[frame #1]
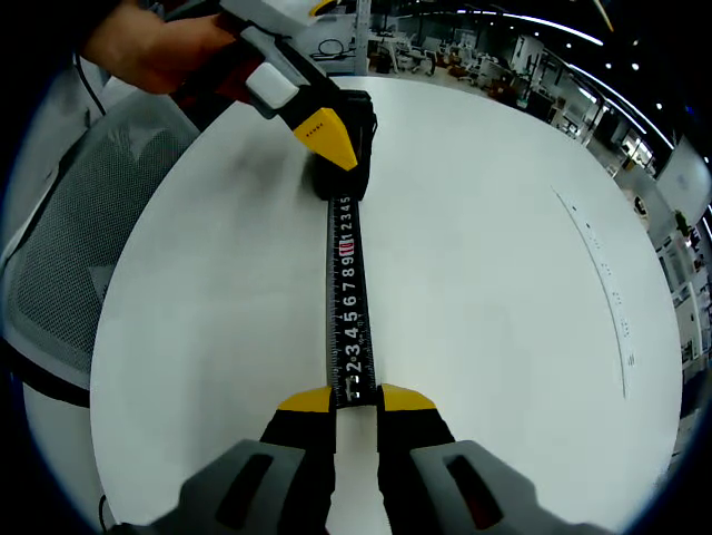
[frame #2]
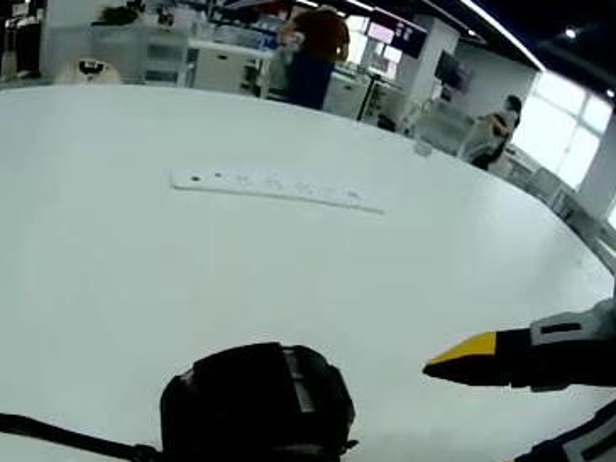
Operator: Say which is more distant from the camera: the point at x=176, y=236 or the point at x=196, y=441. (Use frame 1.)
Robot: The point at x=176, y=236.
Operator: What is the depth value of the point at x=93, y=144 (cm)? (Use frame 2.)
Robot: 43.9 centimeters.
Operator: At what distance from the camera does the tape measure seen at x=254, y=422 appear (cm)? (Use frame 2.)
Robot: 11.6 centimeters.
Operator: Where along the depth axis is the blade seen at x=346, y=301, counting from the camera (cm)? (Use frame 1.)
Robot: 13.6 centimeters.
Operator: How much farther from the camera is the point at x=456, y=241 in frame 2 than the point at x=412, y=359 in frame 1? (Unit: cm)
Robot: 41.8 centimeters.
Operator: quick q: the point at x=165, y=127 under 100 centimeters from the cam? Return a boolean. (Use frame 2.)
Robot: True
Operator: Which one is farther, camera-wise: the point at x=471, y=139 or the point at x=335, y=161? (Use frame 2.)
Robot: The point at x=471, y=139.
